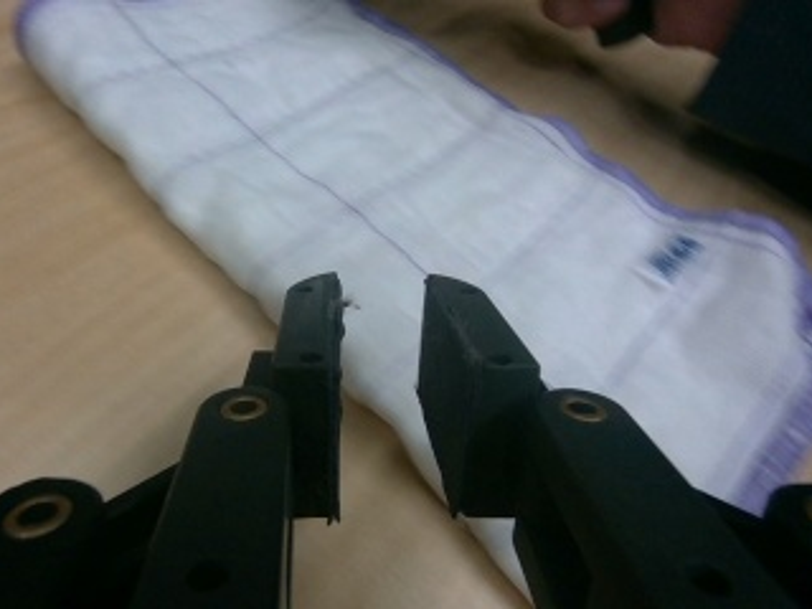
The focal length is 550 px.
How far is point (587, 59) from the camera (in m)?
0.257
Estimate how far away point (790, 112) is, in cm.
20.0
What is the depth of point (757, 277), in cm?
18.5
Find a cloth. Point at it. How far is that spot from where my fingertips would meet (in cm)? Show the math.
Where the fingertips would meet: at (376, 341), depth ≈ 11.4 cm
Cloth: at (320, 148), depth ≈ 20.5 cm
Ahead = object depth − fingertip depth = 20.5 − 11.4 = 9.1 cm
Right of the fingertips ≈ -1.3 cm
Down from the fingertips ≈ -6.6 cm
Straight-line distance = √(ahead² + right² + down²) = √(9.1² + (-1.3)² + (-6.6)²) = 11.3 cm
